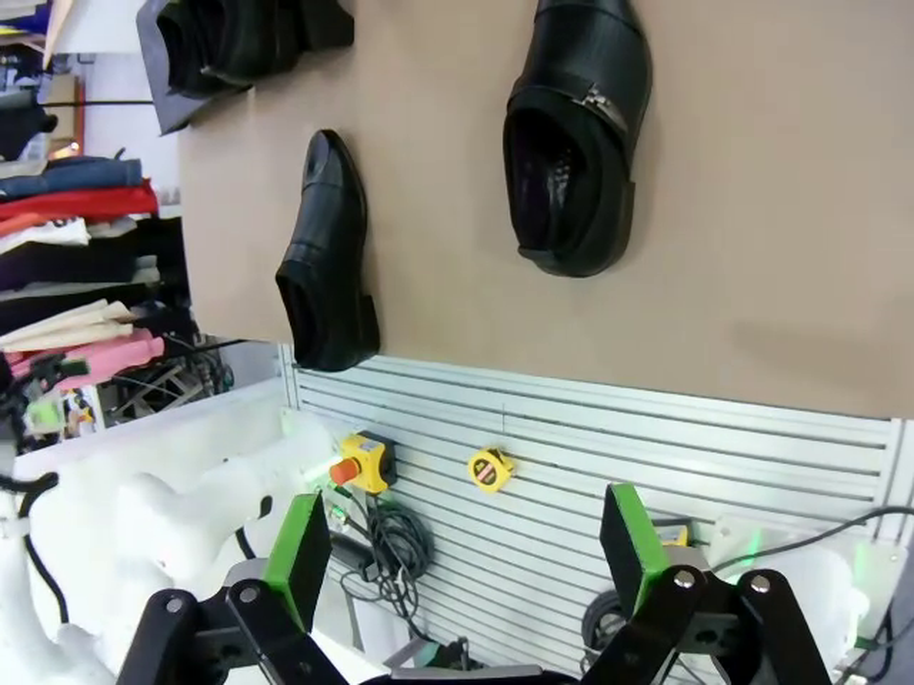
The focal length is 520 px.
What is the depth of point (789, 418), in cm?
45.7
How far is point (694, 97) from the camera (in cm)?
33.4
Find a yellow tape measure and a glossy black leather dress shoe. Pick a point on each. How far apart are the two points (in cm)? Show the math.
Yellow tape measure: at (490, 467), depth ~ 69.8 cm
Glossy black leather dress shoe: at (581, 89), depth ~ 31.4 cm
Offset in the image plane ~ 33.9 cm
Depth offset = 69.8 - 31.4 = 38.4 cm
Straight-line distance = sqrt(offset in the image plane**2 + depth offset**2) = sqrt(33.9**2 + 38.4**2) = 51.2 cm
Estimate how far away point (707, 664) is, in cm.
53.6
